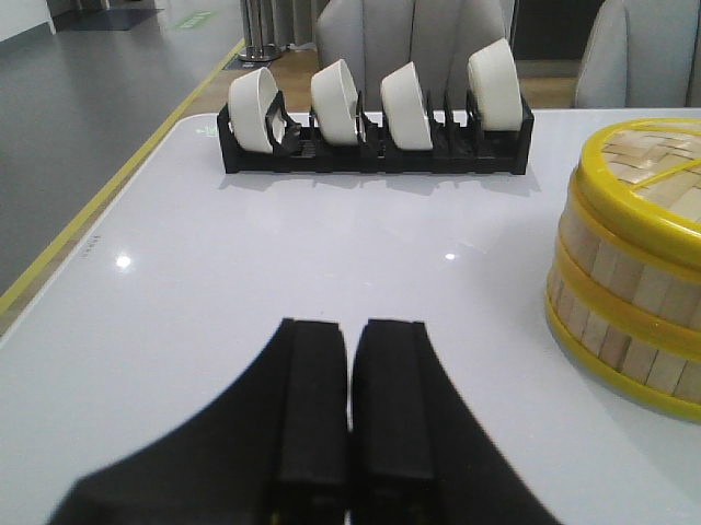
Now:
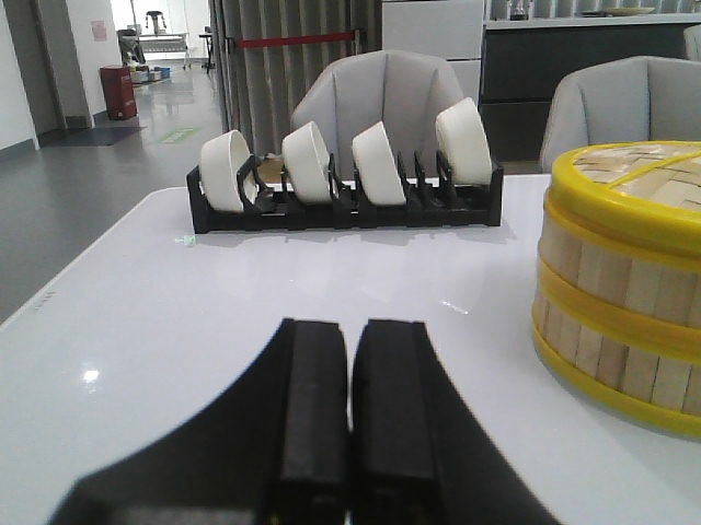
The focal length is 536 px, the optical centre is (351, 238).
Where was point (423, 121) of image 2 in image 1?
[455, 30]
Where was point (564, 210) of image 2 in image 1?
[587, 203]
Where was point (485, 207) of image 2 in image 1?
[512, 154]
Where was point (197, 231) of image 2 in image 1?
[228, 170]
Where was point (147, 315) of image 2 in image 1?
[187, 265]
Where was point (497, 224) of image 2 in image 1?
[523, 173]
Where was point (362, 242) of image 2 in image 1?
[387, 189]
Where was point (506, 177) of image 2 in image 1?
[536, 116]
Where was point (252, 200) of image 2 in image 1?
[280, 140]
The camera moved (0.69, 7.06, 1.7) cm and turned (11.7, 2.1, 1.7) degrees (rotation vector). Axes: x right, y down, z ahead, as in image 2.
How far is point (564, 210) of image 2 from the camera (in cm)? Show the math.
Same point in image 1: (587, 203)
Lens distortion: small
Corrected for the turn = (587, 203) rotated by (-11.7, -2.1, -1.7) degrees = (566, 306)
Shift in y = 306 - 210 = 96 px
Pixels from centre = 306 - 238 = 68 px
Depth = (focal length · move down - pixels from centre · move ahead) / shift = (536 · 7.06 - 68 · 1.7) / 96 = (3784.16 - 115.6) / 96 = 3668.56 / 96 = 38.2 cm
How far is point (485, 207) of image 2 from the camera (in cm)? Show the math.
Same point in image 1: (512, 154)
Lens distortion: small
Corrected for the turn = (512, 154) rotated by (-11.7, -2.1, -1.7) degrees = (488, 260)
Shift in y = 260 - 207 = 53 px
Pixels from centre = 260 - 238 = 22 px
Depth = (focal length · move down - pixels from centre · move ahead) / shift = (536 · 7.06 - 22 · 1.7) / 53 = (3784.16 - 37.4) / 53 = 3746.76 / 53 = 70.7 cm
